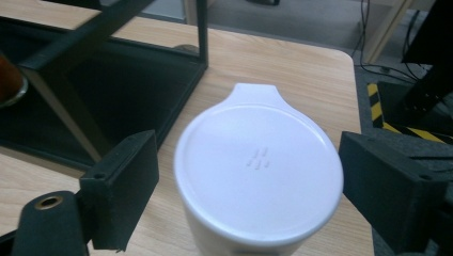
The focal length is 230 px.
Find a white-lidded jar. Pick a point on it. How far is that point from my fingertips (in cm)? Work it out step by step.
Where the fingertips would meet: pixel (244, 146), depth: about 11.2 cm
White-lidded jar: pixel (272, 194), depth: about 9.6 cm
Forward = object depth - fingertip depth = 9.6 - 11.2 = -1.6 cm
Right of the fingertips: about 1.0 cm
Down from the fingertips: about 1.9 cm
Total distance = sqrt(forward^2 + right^2 + down^2) = sqrt((-1.6)^2 + 1.0^2 + 1.9^2) = 2.7 cm
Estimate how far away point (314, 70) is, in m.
0.38
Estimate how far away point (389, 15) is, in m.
1.24
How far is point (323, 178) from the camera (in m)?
0.10
